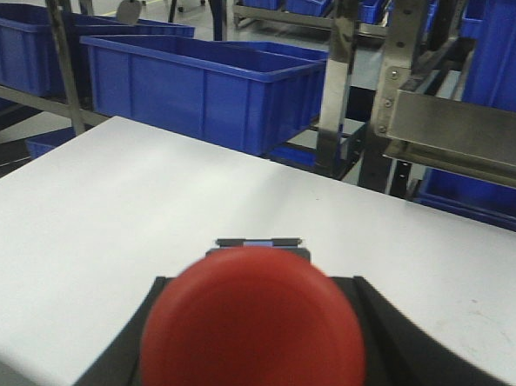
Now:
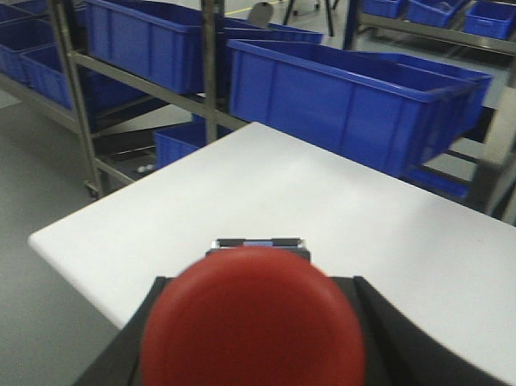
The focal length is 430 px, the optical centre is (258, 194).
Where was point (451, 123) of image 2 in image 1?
[304, 101]
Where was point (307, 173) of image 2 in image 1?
[166, 159]
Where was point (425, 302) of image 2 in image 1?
hidden
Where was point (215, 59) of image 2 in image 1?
[70, 57]
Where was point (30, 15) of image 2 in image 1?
out of view
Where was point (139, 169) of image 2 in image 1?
hidden
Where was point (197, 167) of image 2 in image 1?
[51, 166]
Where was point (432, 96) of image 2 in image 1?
[273, 76]
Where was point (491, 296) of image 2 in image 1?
[324, 245]
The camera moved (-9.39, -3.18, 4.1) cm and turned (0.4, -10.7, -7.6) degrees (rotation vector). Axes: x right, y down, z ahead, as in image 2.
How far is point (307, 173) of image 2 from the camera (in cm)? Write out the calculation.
Same point in image 1: (166, 159)
Lens distortion: small
Without the rotation = (166, 159) rotated by (-0.4, 10.7, 7.6) degrees = (253, 156)
Shift in x = 253 - 307 = -54 px
Pixels from centre = 253 - 258 = -5 px
Depth = (focal length · move right - pixels from centre · move ahead) / shift = (430 · (-9.39) - (-5) · 4.1) / (-54) = (-4037.7 - (-20.5)) / (-54) = -4017.2 / (-54) = 74.4 cm
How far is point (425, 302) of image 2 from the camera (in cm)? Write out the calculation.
Same point in image 1: hidden, so can't triangulate
Depth by eye ≈ 52.1 cm
